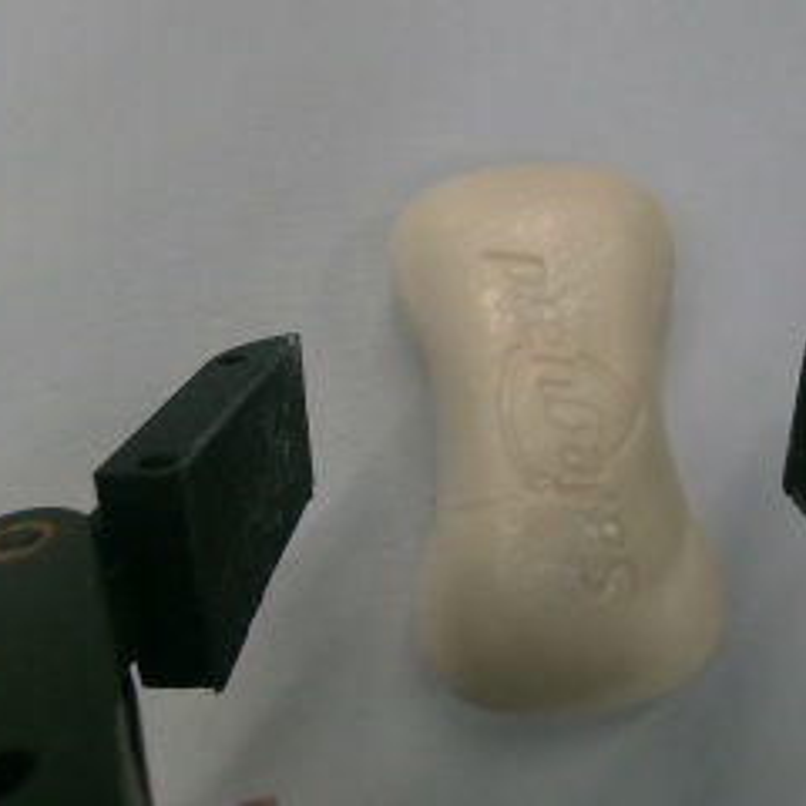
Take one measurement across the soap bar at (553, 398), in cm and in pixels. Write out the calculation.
Actual span ≈ 9.2 cm
Endpoints: (538, 166), (575, 709)
Apparent span = √((575 − 538)² + (709 − 166)²) = 544 px
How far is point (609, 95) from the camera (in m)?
0.160
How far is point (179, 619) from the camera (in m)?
0.076
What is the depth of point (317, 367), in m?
0.147
